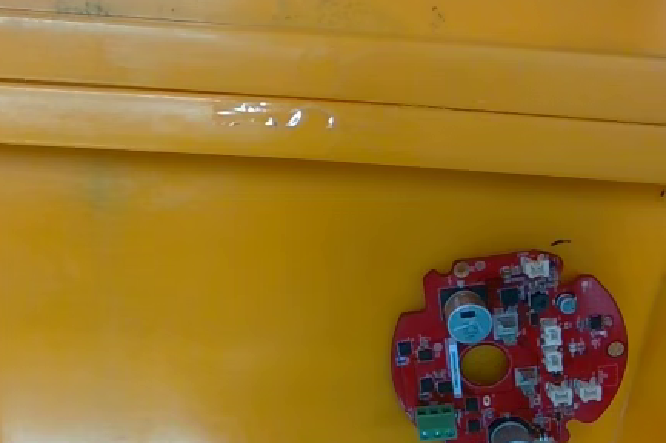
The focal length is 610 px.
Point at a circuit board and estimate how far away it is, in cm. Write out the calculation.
Location: (557, 351)
Endpoints: (395, 336), (624, 373)
Size in the image = √((624 − 395)² + (373 − 336)²) = 232 px
Actual size ≈ 9.1 cm
Depth = focal length × actual size / size in the image = 610 × 9.1 / 232 = 23.9 cm
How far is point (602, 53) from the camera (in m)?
0.210
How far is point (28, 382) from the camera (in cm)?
25.3
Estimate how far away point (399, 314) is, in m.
0.244
